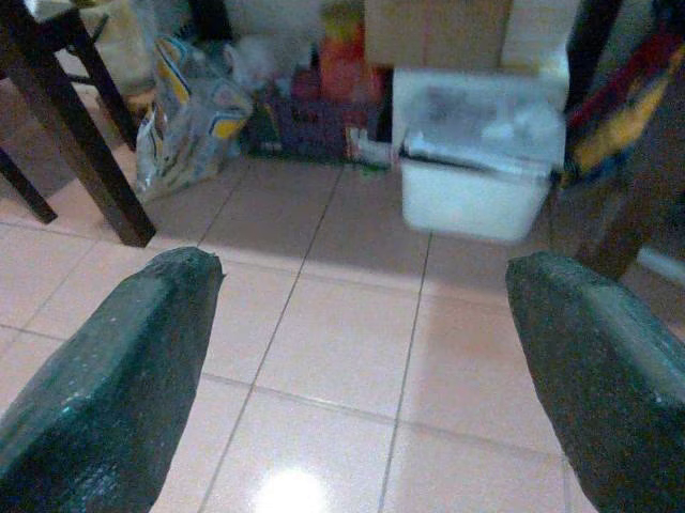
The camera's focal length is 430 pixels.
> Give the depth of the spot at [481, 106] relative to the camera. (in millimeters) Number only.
910
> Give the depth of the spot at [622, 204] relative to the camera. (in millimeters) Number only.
644
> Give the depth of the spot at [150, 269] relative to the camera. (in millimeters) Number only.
81
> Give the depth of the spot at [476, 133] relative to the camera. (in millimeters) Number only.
859
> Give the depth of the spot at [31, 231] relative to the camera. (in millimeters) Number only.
1152
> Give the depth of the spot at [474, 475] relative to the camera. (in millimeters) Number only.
709
